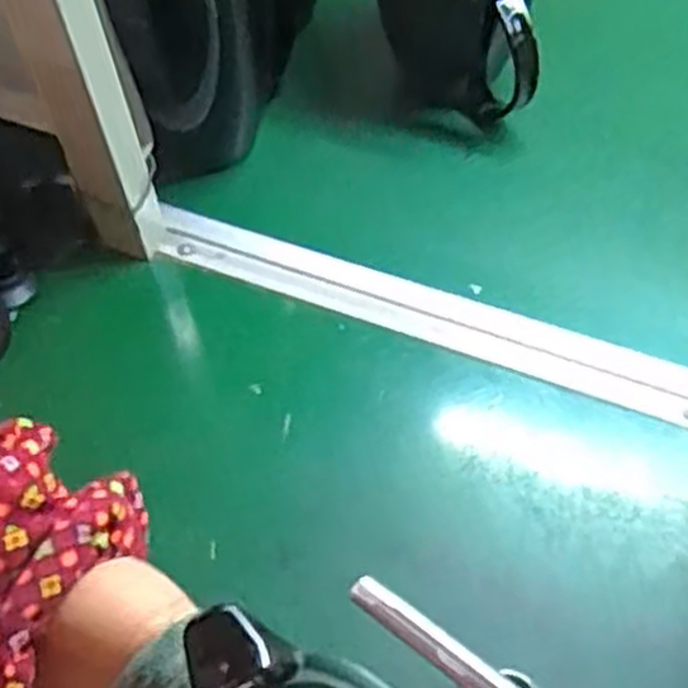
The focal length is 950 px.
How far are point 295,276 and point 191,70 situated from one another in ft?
0.53

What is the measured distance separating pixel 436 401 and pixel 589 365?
109 millimetres

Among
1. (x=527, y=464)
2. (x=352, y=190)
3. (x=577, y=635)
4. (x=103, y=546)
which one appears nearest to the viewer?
(x=103, y=546)

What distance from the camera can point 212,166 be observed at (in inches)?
30.13

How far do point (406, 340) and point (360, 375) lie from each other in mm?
43

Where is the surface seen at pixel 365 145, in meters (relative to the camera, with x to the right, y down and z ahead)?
(0.018, -0.156, 0.773)

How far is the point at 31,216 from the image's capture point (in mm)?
716

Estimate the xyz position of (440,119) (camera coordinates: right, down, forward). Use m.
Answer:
(0.077, -0.175, 0.767)

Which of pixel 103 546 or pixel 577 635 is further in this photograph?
pixel 577 635

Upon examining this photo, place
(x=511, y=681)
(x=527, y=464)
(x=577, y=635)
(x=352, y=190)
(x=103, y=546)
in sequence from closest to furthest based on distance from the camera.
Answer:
(x=103, y=546)
(x=511, y=681)
(x=577, y=635)
(x=527, y=464)
(x=352, y=190)

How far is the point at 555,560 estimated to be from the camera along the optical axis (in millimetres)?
573

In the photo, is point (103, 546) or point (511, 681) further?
point (511, 681)

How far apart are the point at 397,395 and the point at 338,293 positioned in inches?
3.75

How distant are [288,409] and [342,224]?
191 millimetres

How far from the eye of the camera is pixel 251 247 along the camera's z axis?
2.340 ft

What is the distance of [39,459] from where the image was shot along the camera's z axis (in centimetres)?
38.5

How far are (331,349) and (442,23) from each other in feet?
0.93

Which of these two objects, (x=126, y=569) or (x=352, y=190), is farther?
(x=352, y=190)

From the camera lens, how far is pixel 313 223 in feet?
2.54

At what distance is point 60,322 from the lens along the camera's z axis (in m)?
0.69

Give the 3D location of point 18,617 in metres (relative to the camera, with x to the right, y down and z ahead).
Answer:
(-0.113, 0.096, 0.328)

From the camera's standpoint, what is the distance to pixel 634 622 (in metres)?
0.55

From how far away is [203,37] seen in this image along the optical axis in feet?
2.23
